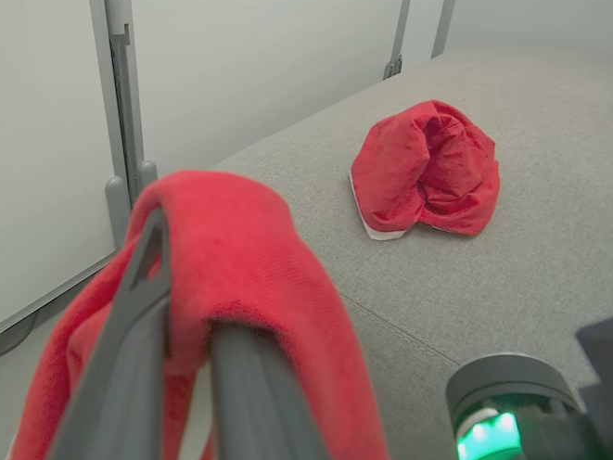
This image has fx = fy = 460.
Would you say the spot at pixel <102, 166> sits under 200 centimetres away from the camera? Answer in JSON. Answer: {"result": true}
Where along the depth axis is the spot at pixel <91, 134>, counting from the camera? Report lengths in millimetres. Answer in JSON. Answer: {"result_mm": 680}
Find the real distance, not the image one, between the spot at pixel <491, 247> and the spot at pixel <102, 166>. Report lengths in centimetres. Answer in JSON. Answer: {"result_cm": 58.8}
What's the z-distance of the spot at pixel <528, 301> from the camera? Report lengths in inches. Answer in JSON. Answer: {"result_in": 17.4}
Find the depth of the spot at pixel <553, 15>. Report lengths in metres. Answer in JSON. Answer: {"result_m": 1.257}
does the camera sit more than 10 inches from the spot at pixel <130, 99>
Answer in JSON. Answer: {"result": true}
